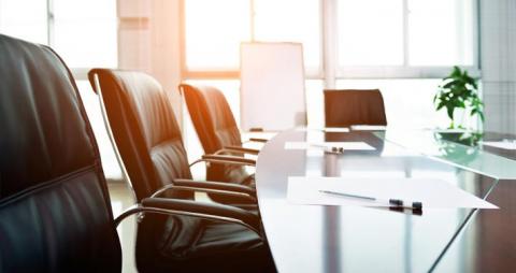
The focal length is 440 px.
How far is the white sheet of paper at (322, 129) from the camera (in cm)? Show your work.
Opposite edges: (296, 129), (349, 130)
Physical size across the line of sight ≈ 36.8 cm
Size in the image = √((349 − 296)² + (130 − 129)²) = 53 px
Depth = focal length × physical size ÷ size in the image = 440 × 36.8 ÷ 53 = 305.5 cm
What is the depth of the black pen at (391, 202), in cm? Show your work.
Opposite edges: (320, 192), (422, 205)
Physical size across the line of sight ≈ 18.8 cm
Size in the image = √((422 − 320)² + (205 − 192)²) = 103 px
Depth = focal length × physical size ÷ size in the image = 440 × 18.8 ÷ 103 = 80.3 cm
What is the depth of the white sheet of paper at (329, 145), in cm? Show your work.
Opposite edges: (284, 145), (372, 146)
Physical size across the line of sight ≈ 37.9 cm
Size in the image = √((372 − 284)² + (146 − 145)²) = 88 px
Depth = focal length × physical size ÷ size in the image = 440 × 37.9 ÷ 88 = 189.5 cm
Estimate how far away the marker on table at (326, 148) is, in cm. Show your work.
Opposite edges: (310, 146), (344, 150)
Physical size across the line of sight ≈ 12.9 cm
Size in the image = √((344 − 310)² + (150 − 146)²) = 34 px
Depth = focal length × physical size ÷ size in the image = 440 × 12.9 ÷ 34 = 166.9 cm
